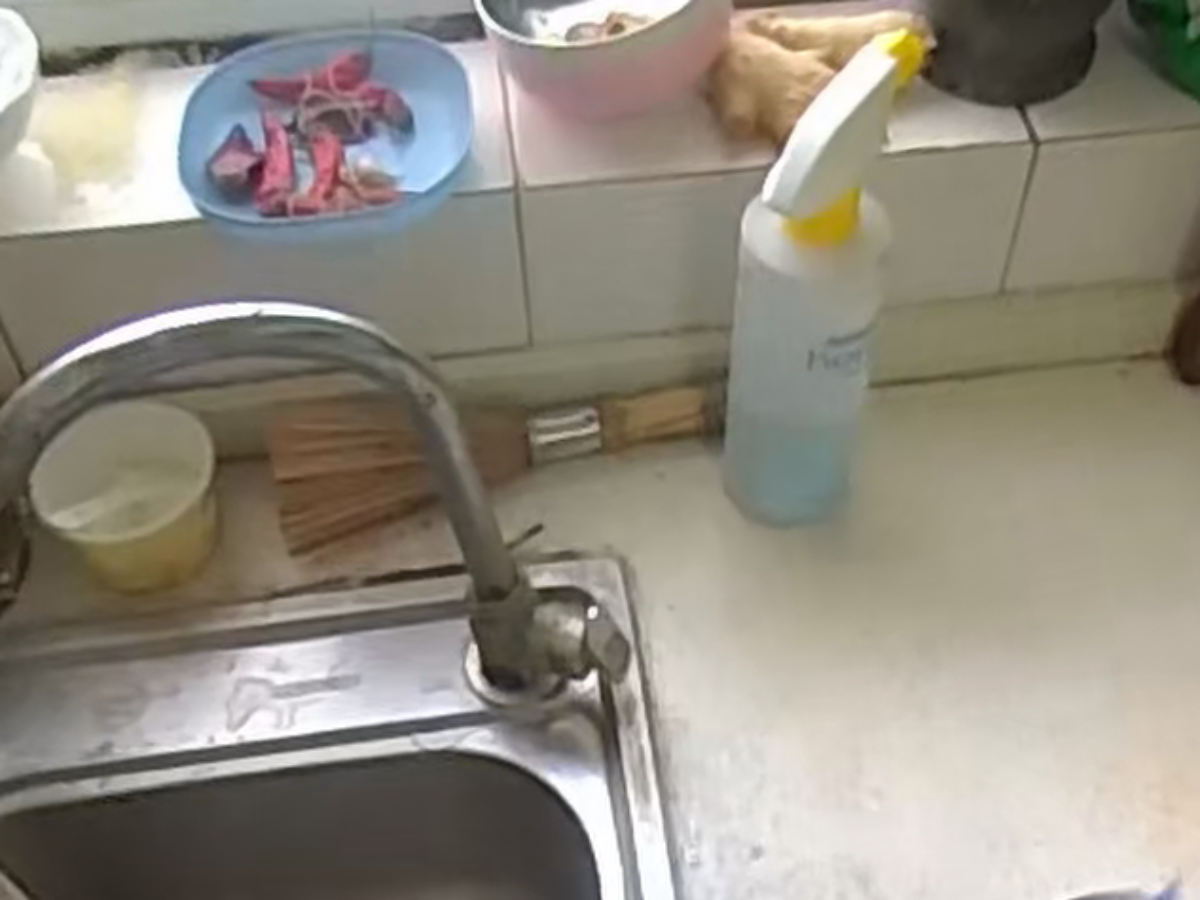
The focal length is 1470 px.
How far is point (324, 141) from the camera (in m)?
0.684
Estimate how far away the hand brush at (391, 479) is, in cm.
74.0
